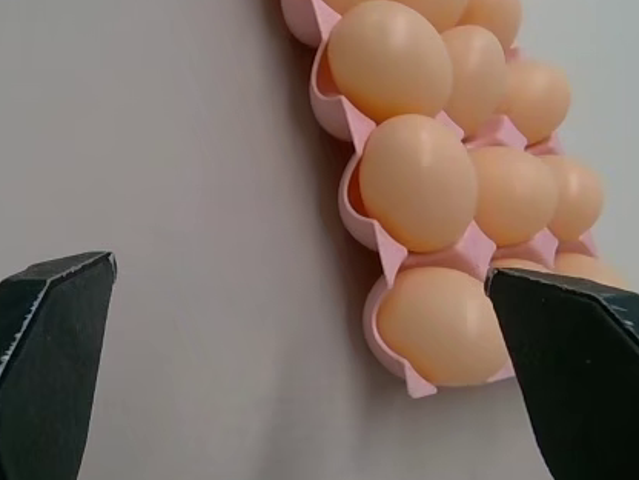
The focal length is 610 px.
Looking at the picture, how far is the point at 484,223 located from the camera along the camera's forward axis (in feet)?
0.764

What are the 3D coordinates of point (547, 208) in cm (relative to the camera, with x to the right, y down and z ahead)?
(8.6, -1.2, 23.9)

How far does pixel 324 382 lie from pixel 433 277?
4.9cm

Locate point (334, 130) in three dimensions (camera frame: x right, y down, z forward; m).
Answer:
(0.005, -0.041, 0.230)

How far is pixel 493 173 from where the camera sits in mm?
233

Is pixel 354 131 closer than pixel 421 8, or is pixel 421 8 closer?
pixel 354 131

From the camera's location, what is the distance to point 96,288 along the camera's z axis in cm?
9.2

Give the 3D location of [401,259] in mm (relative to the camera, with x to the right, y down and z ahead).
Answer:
(27, 6, 203)

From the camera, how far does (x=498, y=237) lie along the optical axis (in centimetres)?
23.7

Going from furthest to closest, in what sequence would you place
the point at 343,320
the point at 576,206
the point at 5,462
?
the point at 576,206, the point at 343,320, the point at 5,462

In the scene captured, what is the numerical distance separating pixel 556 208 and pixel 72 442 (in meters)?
0.229

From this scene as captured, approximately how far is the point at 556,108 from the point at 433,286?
131 mm

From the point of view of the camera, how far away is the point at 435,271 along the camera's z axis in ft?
0.673

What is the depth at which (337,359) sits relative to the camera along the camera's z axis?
0.671 feet

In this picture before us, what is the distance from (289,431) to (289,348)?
0.026 m

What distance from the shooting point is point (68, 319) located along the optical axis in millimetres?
76

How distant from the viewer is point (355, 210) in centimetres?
21.3

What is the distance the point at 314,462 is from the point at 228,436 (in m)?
0.030

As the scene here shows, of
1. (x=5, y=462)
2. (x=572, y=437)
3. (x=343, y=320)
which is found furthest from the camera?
(x=343, y=320)

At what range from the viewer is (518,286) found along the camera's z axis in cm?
9.6

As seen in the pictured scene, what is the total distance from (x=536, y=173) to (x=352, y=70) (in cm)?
8.2

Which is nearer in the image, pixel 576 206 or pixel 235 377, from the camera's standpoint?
pixel 235 377

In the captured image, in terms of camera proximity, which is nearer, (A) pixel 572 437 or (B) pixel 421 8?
(A) pixel 572 437
